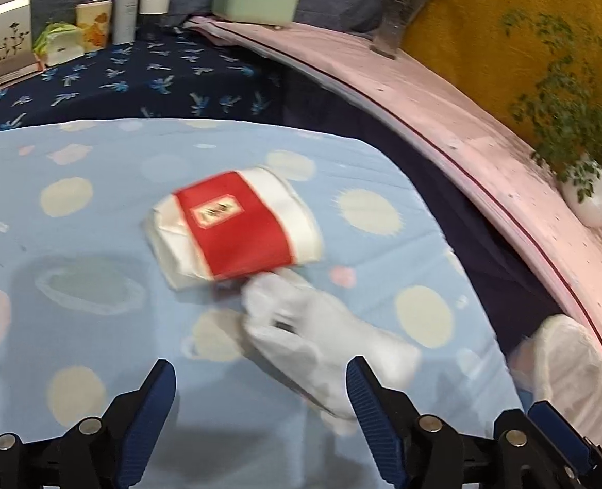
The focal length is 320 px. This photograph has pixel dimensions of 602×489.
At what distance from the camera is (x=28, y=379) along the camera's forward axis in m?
0.109

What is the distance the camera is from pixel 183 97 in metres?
0.514

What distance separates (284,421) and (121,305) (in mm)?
111

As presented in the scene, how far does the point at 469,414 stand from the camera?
174mm

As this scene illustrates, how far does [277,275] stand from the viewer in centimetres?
16.8

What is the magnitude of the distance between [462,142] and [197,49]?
2.037 feet

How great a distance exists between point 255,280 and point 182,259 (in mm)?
40

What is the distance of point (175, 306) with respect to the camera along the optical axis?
0.554ft

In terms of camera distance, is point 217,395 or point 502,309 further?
point 502,309

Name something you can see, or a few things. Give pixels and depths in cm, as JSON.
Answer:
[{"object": "crushed red-and-white cup", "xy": [235, 235], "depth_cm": 18.0}, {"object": "spotted blue cloth", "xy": [0, 356], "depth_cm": 10.8}]

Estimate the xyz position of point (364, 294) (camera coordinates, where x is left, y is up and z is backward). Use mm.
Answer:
(-44, -34, -216)

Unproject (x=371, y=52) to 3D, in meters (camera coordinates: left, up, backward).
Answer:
(-0.236, 0.596, -0.839)

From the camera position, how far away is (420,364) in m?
0.191

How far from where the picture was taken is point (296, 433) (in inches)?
5.55

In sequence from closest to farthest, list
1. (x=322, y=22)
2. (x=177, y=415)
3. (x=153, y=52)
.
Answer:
(x=177, y=415)
(x=153, y=52)
(x=322, y=22)

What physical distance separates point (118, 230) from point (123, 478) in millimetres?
176

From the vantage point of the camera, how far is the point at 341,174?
1.029 feet

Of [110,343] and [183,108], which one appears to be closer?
[110,343]
